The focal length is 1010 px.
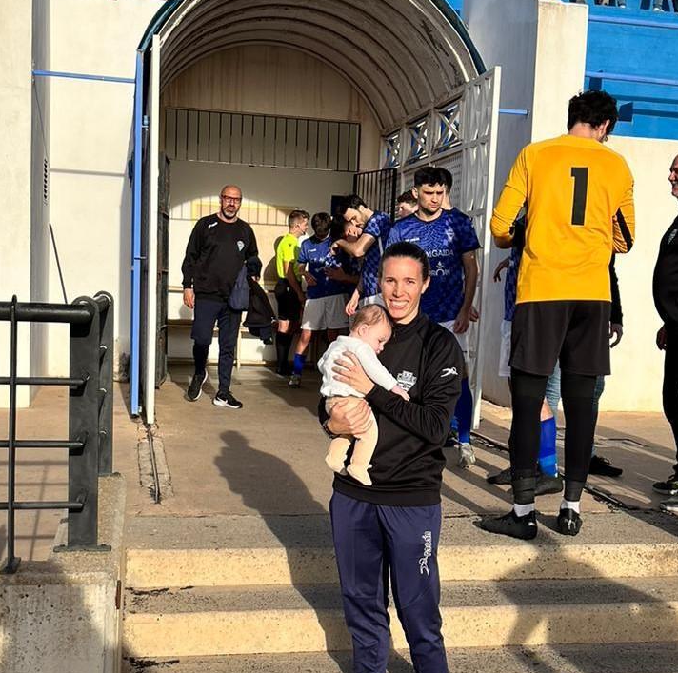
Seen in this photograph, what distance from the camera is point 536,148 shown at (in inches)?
200

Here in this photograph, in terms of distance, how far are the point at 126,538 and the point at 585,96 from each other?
3.14 m

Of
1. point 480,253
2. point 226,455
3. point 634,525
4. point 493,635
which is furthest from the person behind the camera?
point 480,253

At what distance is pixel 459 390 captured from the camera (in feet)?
11.8

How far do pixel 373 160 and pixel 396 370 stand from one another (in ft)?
32.4

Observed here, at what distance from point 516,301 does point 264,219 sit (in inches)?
343

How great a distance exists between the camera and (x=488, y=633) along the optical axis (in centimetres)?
450

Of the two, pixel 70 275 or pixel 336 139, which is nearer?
pixel 70 275

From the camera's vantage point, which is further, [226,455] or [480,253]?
[480,253]

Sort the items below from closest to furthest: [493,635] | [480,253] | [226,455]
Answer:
1. [493,635]
2. [226,455]
3. [480,253]

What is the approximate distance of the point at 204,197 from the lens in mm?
13269

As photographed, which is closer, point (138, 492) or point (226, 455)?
point (138, 492)

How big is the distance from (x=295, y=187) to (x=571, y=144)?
8.76m

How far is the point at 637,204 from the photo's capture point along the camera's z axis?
9.66 m

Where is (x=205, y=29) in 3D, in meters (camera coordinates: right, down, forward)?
(-1.40, -3.21, 10.71)

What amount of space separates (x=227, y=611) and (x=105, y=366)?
3.95 ft

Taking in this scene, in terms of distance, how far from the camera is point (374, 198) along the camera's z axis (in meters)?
12.7

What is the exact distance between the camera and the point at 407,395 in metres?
3.55

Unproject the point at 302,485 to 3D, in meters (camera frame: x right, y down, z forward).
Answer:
(-0.22, 0.90, 6.06)

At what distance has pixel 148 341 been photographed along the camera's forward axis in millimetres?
7703

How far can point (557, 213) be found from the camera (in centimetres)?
501

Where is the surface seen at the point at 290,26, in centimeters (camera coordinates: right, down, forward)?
(-55, -359, 1177)

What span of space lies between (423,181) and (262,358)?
7.58 meters
